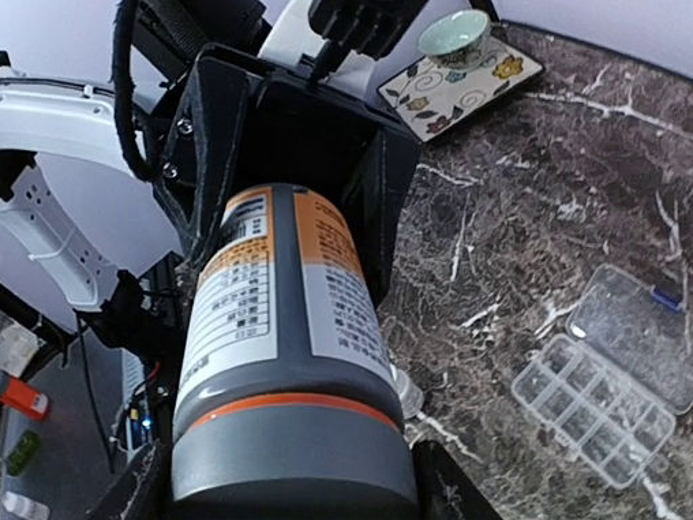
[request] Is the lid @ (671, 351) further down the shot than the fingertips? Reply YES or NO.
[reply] NO
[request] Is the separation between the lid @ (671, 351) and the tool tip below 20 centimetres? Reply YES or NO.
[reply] NO
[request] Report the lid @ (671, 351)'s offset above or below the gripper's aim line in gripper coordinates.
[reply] 11.5 centimetres down
